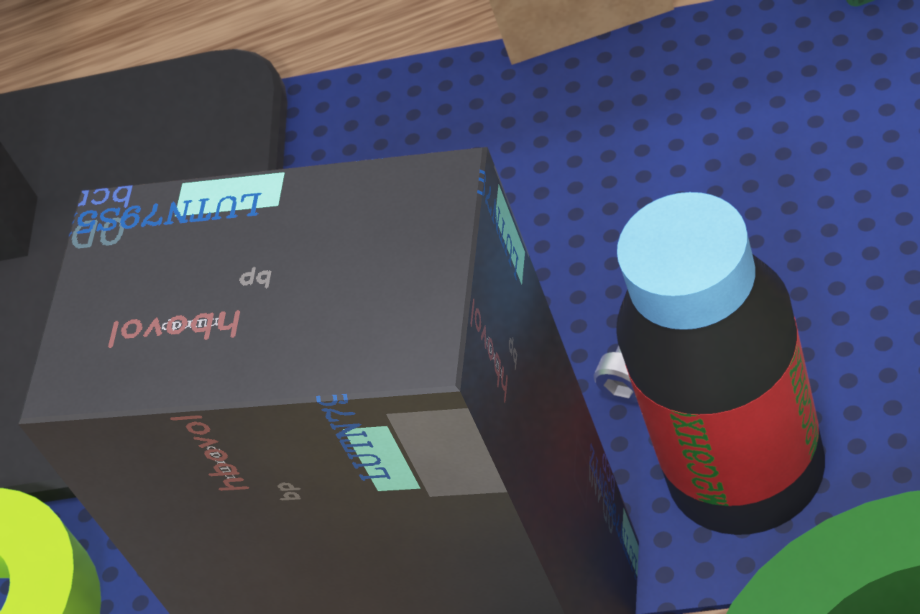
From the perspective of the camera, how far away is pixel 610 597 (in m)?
0.474

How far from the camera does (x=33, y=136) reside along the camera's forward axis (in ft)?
2.168

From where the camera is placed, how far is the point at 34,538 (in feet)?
1.790

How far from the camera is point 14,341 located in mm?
606

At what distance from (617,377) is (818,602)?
110 millimetres

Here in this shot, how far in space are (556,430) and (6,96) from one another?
31.9 cm

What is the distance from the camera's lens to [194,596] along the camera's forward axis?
0.434 meters

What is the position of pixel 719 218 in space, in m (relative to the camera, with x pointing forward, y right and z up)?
(0.449, 0.060, 0.020)

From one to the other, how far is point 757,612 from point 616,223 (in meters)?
0.170

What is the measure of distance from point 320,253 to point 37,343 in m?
0.240

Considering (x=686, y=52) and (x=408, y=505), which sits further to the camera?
(x=686, y=52)

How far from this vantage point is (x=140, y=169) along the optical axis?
0.637 m

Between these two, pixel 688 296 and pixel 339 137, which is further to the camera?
pixel 339 137

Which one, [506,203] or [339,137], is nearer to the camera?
[506,203]

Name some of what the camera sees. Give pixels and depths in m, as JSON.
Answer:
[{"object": "bottle", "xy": [717, 367], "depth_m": 0.454}]

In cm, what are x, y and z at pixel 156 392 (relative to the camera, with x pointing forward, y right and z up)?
(37.7, -5.9, -1.6)

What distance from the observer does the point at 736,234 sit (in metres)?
0.445

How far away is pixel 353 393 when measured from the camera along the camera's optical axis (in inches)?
14.31
